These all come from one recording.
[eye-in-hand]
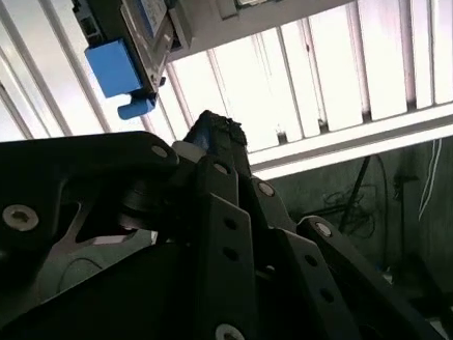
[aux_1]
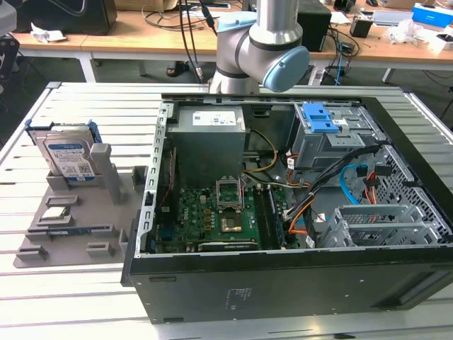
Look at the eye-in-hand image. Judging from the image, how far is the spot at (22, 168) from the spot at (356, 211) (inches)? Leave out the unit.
60
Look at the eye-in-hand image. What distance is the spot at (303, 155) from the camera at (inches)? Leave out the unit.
16
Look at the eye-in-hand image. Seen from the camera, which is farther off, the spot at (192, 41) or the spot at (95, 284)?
spot at (192, 41)
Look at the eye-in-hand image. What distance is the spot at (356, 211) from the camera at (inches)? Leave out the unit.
60
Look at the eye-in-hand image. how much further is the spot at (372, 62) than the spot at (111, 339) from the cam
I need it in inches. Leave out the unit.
12
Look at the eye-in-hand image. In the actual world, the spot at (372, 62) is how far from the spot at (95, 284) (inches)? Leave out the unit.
14
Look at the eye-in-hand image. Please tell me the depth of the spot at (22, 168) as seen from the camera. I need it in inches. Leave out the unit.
3
